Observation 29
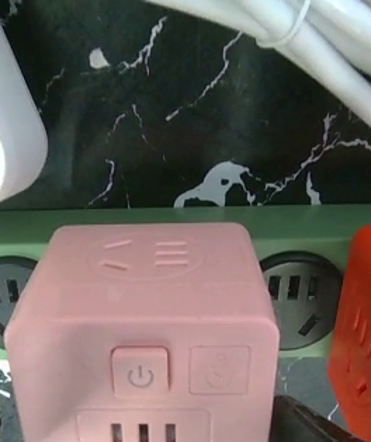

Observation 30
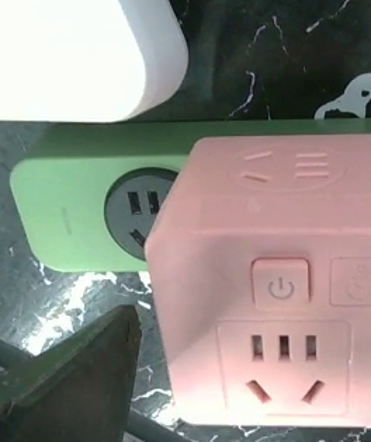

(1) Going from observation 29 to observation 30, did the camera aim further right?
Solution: no
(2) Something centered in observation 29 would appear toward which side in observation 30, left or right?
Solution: right
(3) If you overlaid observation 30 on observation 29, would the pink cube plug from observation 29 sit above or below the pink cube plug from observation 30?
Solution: below
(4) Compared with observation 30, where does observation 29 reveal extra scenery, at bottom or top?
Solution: top
